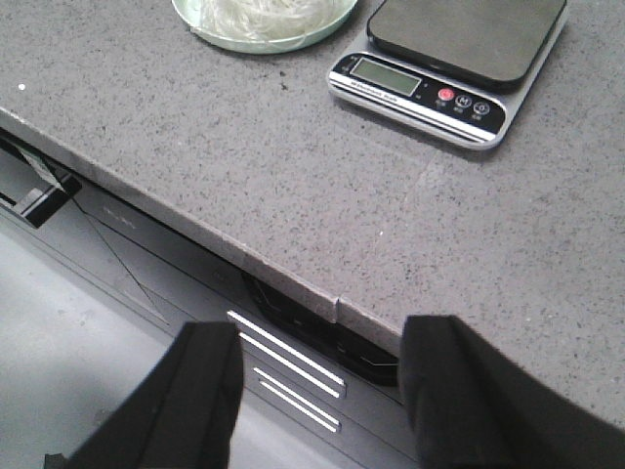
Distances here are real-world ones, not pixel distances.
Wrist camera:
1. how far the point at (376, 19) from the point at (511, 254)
22.3cm
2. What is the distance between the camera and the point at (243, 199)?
35.4cm
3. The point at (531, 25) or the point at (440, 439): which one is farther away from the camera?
The point at (531, 25)
